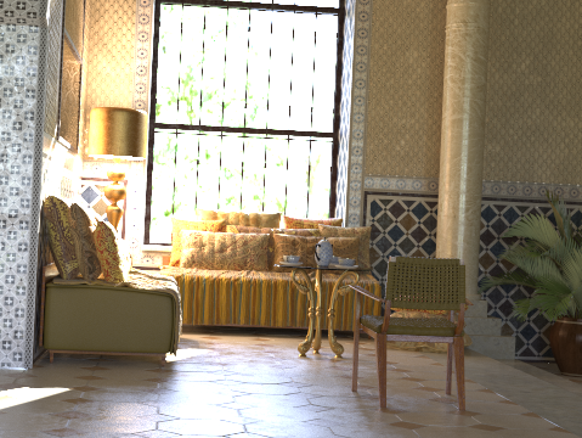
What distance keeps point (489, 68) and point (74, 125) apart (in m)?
5.90

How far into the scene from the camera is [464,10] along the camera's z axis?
14.4 m

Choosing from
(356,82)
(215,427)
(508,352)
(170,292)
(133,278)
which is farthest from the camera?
(356,82)

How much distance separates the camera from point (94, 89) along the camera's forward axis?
48.2 feet

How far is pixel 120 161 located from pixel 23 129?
5048 millimetres

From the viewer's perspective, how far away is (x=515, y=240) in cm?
1536

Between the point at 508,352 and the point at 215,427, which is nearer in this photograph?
the point at 215,427

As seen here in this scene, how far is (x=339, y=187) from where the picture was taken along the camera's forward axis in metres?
15.7

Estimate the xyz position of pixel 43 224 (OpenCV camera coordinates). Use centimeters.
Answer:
(-239, 5, 1031)

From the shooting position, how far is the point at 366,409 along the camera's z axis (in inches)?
332

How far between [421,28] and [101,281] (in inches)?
274

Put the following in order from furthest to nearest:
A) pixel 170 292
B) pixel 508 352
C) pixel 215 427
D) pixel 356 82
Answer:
pixel 356 82
pixel 508 352
pixel 170 292
pixel 215 427

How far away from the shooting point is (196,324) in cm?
1351

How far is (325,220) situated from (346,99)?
1837mm

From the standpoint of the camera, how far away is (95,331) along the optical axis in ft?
33.2

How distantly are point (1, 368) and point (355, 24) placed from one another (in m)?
7.62

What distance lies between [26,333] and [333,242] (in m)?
5.58

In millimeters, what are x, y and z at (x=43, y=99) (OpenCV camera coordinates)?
(-2242, -1082, 9677)

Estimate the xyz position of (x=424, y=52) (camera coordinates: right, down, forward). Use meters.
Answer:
(1.88, -2.34, 15.21)

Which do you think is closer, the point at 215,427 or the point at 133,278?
the point at 215,427

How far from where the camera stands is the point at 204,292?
13.5 m

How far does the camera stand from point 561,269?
1426cm

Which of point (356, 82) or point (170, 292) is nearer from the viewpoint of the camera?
point (170, 292)
